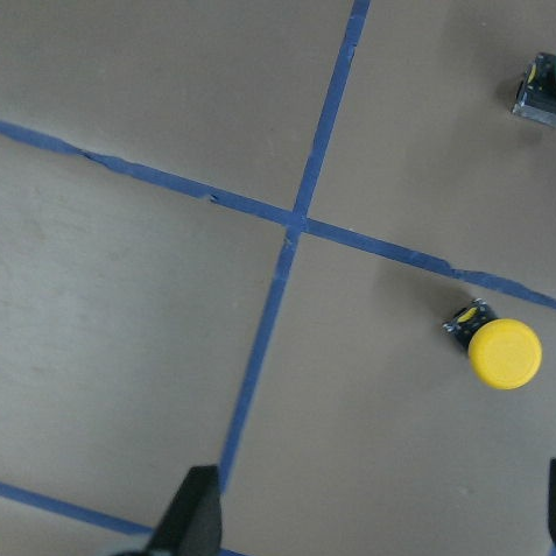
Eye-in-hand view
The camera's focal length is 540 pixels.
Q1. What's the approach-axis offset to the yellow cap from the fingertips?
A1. 0.128 m

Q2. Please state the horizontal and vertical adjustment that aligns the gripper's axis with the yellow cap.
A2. 0.075 m to the right; 0.009 m up

